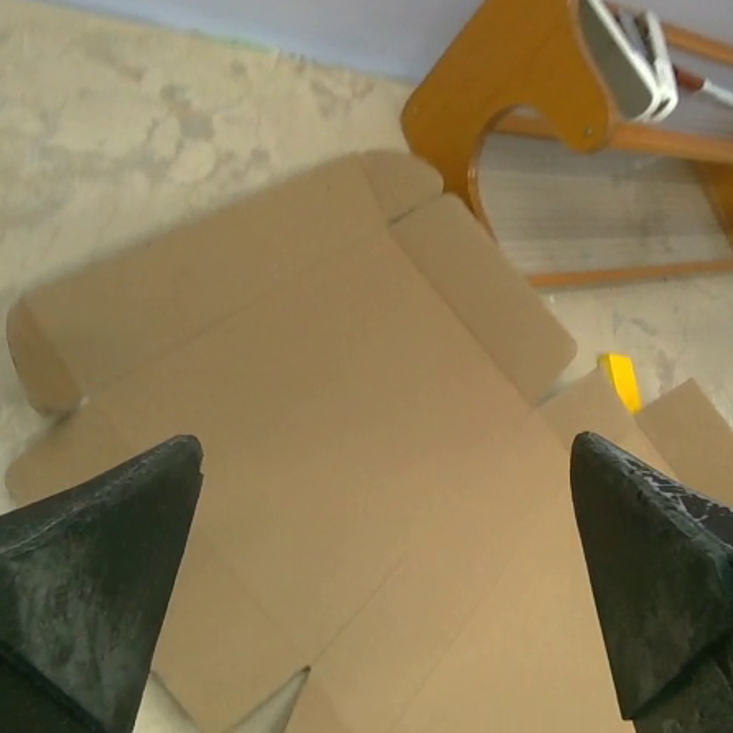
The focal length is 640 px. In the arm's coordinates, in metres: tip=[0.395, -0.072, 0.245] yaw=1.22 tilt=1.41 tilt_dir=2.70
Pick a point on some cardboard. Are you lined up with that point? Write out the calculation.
Cardboard: at (358, 361)
Where the gripper would land if lowered straight down: (166, 602)
Gap right in the image ≈ 0.093 m
Gap up in the image ≈ 0.162 m
Image right, in the arm's axes = (cos(yaw), sin(yaw)) = (cos(1.22), sin(1.22)) = (0.344, 0.939)
Image up, in the arm's axes = (-sin(yaw), cos(yaw)) = (-0.939, 0.344)
Move = gap right × image right + gap up × image up = 0.093 × (0.344, 0.939) + 0.162 × (-0.939, 0.344) = (-0.120, 0.143) m
New position = tip + move = (0.395, -0.072) + (-0.120, 0.143) = (0.275, 0.071) m
Length of the move = √((-0.120)² + 0.143²) = 0.187 m
Lined up (within 0.02 m)? 0.187 ≥ 0.02, so no
